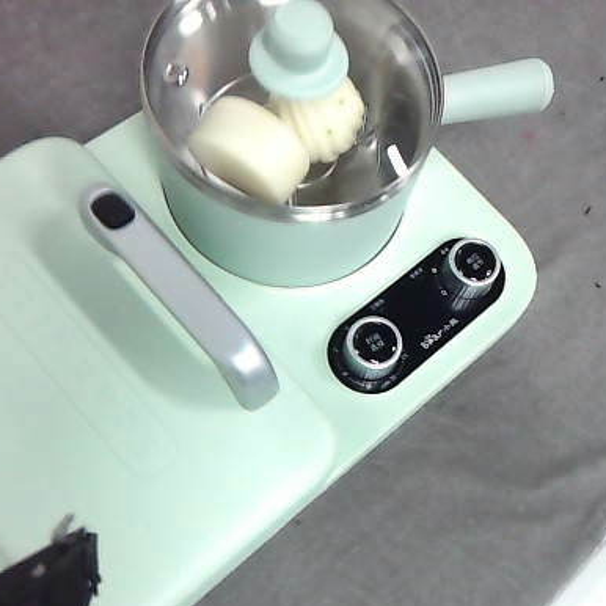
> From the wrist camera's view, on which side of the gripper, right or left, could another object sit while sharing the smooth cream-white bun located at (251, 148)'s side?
left
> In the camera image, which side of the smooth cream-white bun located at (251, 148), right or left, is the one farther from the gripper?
left
